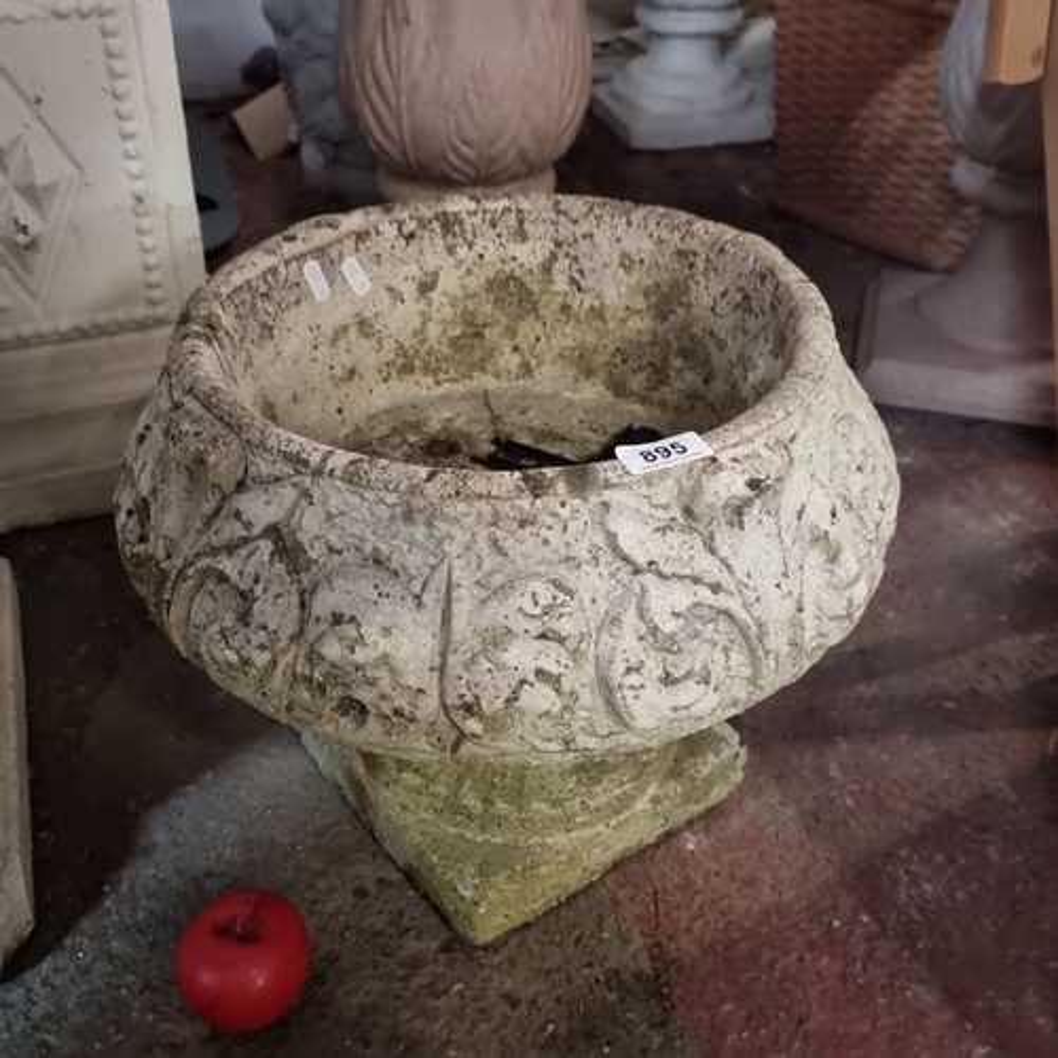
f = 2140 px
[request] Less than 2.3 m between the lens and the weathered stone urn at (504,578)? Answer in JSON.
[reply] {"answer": true}
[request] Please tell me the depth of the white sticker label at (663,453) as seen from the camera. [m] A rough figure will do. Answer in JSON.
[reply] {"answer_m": 1.08}
